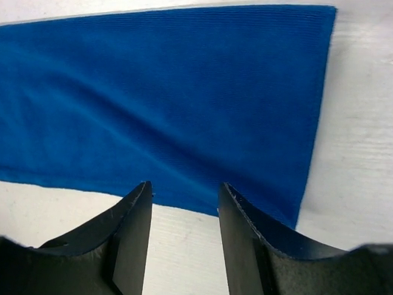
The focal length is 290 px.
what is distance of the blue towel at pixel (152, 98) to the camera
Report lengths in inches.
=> 8 inches
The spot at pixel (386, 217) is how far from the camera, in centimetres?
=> 18 centimetres
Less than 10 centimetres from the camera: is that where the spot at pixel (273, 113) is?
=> no
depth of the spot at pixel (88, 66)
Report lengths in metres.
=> 0.22 metres
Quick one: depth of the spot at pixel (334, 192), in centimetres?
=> 19 centimetres
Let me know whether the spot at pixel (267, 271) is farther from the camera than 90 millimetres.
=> no
